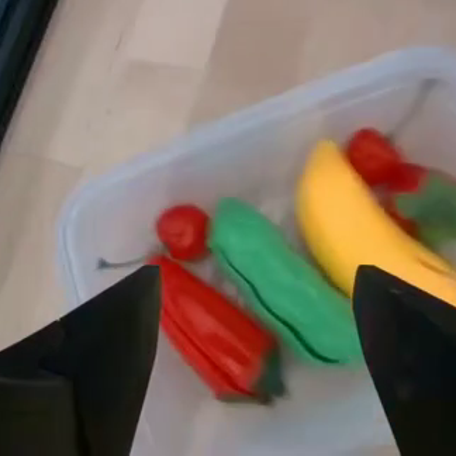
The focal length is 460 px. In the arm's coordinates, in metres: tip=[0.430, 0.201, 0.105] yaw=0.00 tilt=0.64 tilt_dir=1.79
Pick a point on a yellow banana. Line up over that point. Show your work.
Yellow banana: at (353, 237)
Going straight down, the gripper lands at: (277, 306)
Offset right in the image ≈ 0.032 m
Offset up in the image ≈ 0.026 m
Image right, in the arm's axes = (cos(yaw), sin(yaw)) = (cos(0.00), sin(0.00)) = (1.000, 0.000)
Image up, in the arm's axes = (-sin(yaw), cos(yaw)) = (0.000, 1.000)
Move = offset right × image right + offset up × image up = 0.032 × (1.000, 0.000) + 0.026 × (0.000, 1.000) = (0.032, 0.026) m
New position = tip + move = (0.430, 0.201) + (0.032, 0.026) = (0.462, 0.227) m
Distance to move = √(0.032² + 0.026²) = 0.041 m
Already lined up (within 0.02 m)? 0.041 ≥ 0.02, so no
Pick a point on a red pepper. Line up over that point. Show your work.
Red pepper: at (220, 338)
Going straight down, the gripper lands at: (277, 306)
Offset right in the image ≈ -0.023 m
Offset up in the image ≈ -0.012 m
Image right, in the arm's axes = (cos(yaw), sin(yaw)) = (cos(0.00), sin(0.00)) = (1.000, 0.000)
Image up, in the arm's axes = (-sin(yaw), cos(yaw)) = (0.000, 1.000)
Move = offset right × image right + offset up × image up = -0.023 × (1.000, 0.000) + (-0.012) × (0.000, 1.000) = (-0.023, -0.012) m
New position = tip + move = (0.430, 0.201) + (-0.023, -0.012) = (0.407, 0.189) m
Distance to move = √((-0.023)² + (-0.012)²) = 0.026 m
Already lined up (within 0.02 m)? 0.026 ≥ 0.02, so no
